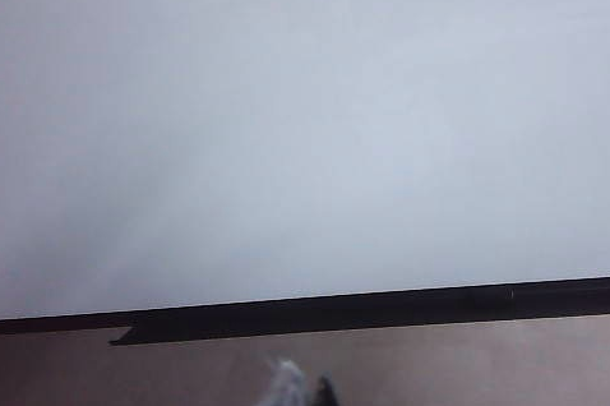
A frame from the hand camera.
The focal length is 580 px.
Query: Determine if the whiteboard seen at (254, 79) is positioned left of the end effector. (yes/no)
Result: Yes.
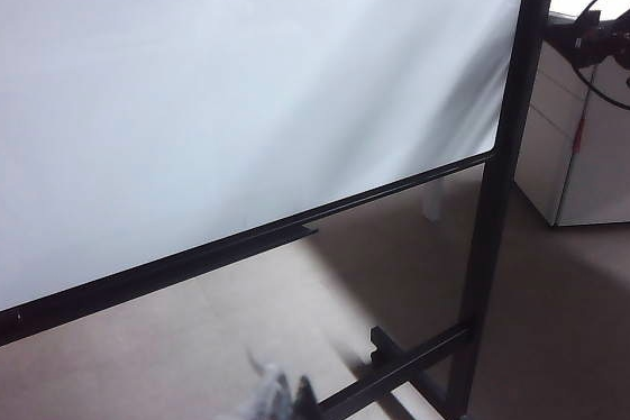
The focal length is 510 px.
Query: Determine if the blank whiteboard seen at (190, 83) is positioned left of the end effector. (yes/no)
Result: Yes.
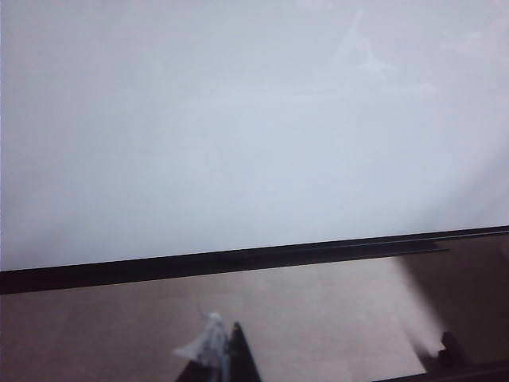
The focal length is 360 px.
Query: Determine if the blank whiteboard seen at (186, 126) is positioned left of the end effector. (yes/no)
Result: Yes.
